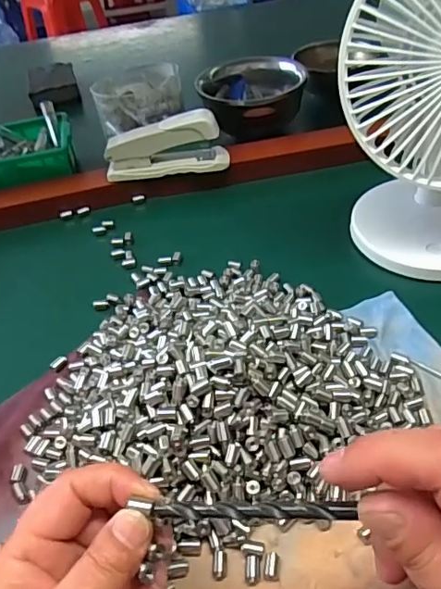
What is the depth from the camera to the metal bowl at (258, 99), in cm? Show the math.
Opposite edges: (194, 84), (306, 84)
Physical size across the view ≈ 13.5 cm
Apparent size = 306 − 194 = 112 px
Focal length ≈ 520 px
Distance = focal length × physical size ÷ apparent size = 520 × 13.5 ÷ 112 = 62.7 cm
